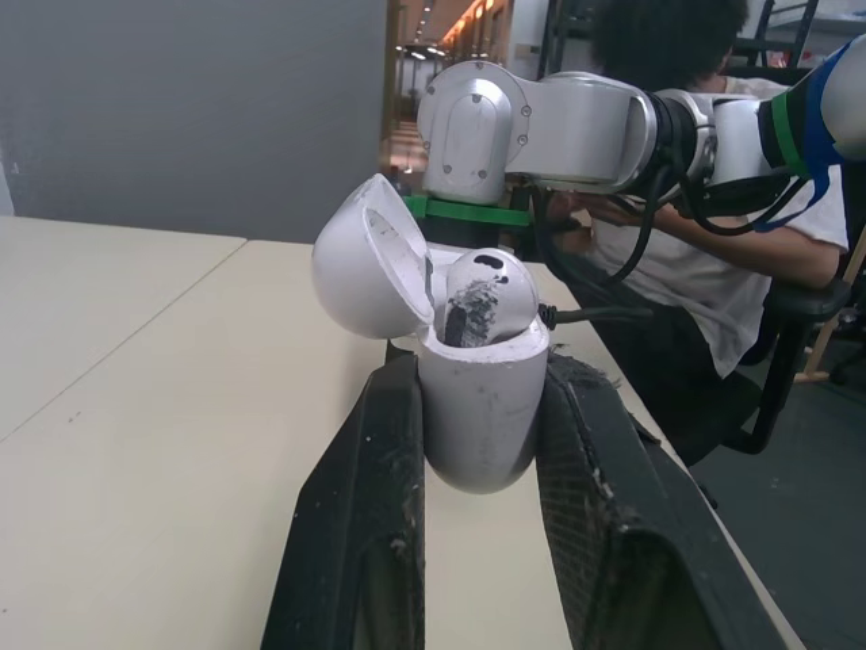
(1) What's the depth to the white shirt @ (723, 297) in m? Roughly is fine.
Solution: approx. 0.97 meters
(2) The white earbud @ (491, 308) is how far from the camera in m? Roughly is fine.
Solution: approx. 0.08 meters
